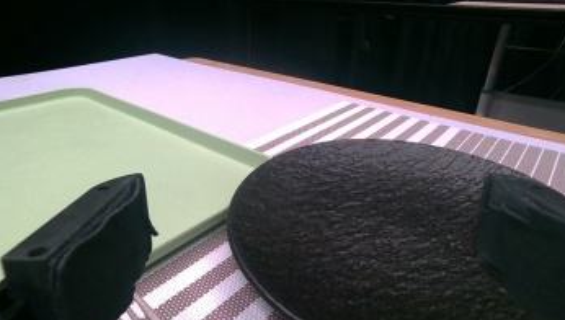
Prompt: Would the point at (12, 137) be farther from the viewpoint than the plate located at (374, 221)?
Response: Yes.

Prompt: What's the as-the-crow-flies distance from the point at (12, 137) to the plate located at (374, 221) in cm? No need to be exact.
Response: 35

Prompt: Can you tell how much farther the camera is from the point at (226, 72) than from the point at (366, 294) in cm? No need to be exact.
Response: 45

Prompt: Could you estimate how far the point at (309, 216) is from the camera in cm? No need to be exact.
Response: 22

